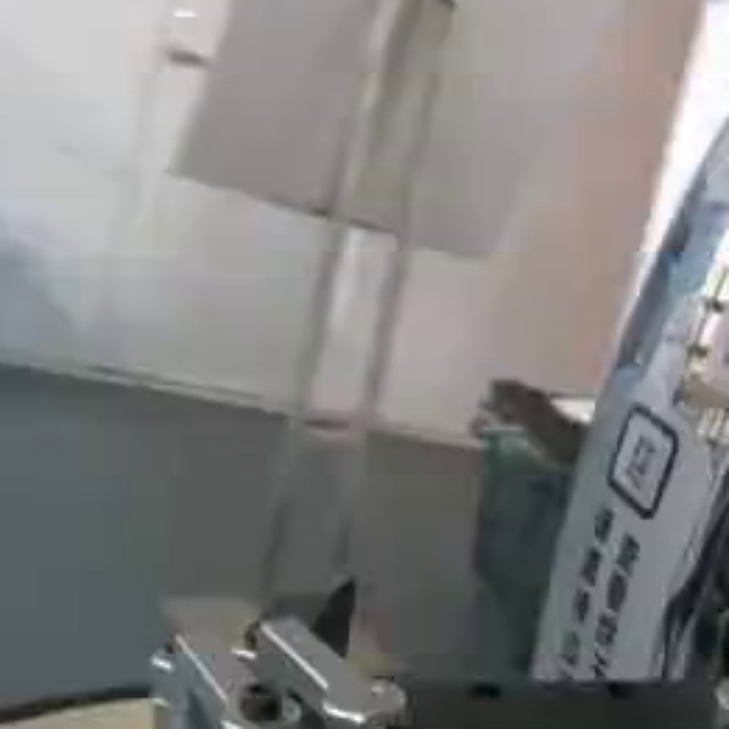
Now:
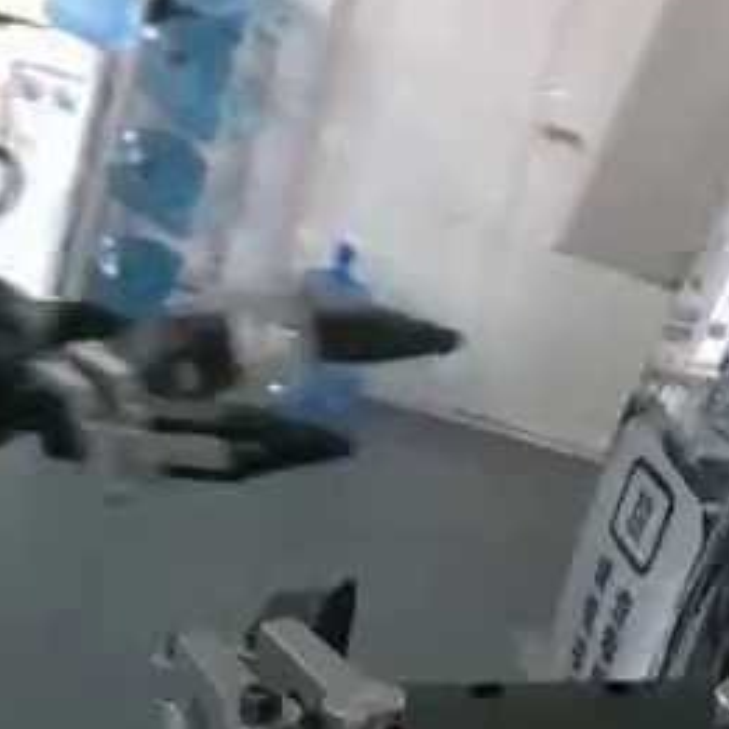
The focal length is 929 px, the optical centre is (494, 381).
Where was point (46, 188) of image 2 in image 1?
out of view
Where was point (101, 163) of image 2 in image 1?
out of view
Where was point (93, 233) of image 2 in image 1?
out of view
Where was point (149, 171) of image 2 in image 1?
out of view
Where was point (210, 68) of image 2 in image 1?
out of view
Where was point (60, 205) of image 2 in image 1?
out of view
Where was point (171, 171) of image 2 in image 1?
out of view
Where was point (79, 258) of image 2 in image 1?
out of view
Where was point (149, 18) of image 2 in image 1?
out of view
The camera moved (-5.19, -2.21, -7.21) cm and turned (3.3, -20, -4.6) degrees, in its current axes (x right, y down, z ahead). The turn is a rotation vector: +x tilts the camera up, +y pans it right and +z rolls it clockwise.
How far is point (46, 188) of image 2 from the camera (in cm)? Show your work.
In image 1: out of view, so can't triangulate
Depth ≈ 244.4 cm
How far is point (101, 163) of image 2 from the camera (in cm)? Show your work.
In image 1: out of view, so can't triangulate
Depth ≈ 245.9 cm
